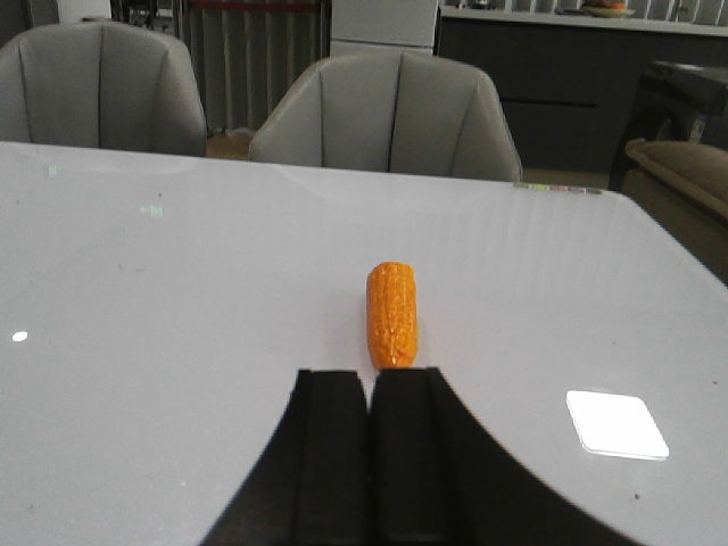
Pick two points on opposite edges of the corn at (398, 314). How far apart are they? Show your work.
True size ≈ 3.8 cm
Endpoints: (368, 316), (416, 314)
Size in pixels = √((416 − 368)² + (316 − 314)²) = 48 px
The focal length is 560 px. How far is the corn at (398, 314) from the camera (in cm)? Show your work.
Distance = focal length × true size / size in pixels = 560 × 3.8 / 48 = 44.3 cm
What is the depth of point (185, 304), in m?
0.498
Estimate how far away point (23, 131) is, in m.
1.121
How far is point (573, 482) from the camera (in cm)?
34.2
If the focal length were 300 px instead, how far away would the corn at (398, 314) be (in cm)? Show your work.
Distance = focal length × true size / size in pixels = 300 × 3.8 / 48 = 23.8 cm
